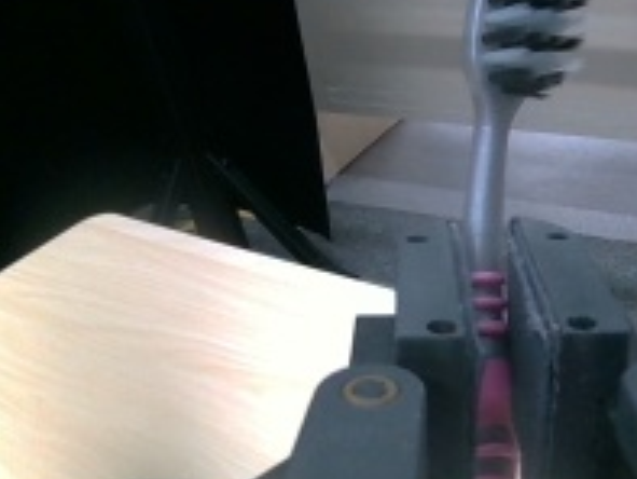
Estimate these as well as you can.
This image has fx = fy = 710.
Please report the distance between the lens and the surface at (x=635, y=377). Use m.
0.07 m
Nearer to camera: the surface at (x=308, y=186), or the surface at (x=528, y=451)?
The surface at (x=528, y=451)
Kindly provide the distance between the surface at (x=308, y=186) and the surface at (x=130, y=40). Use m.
0.47 m
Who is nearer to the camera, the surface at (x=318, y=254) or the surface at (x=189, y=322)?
The surface at (x=189, y=322)
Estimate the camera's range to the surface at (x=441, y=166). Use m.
1.98 m
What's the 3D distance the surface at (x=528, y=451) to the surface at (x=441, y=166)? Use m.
1.94 m
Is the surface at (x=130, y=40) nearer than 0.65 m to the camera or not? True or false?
False
